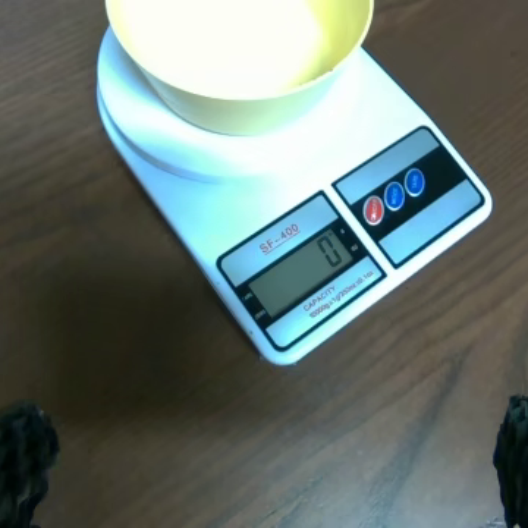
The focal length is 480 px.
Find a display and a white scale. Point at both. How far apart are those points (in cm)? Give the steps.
Display: at (320, 258), depth ≈ 23.9 cm
White scale: at (313, 210), depth ≈ 24.4 cm
Offset in the image plane ≈ 2.5 cm
Depth offset = 24.4 − 23.9 = 0.5 cm
Straight-line distance = √(offset in the image plane² + depth offset²) = √(2.5² + 0.5²) = 2.5 cm
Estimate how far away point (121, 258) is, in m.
0.25
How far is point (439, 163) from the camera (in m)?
0.26
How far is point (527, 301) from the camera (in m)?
0.26
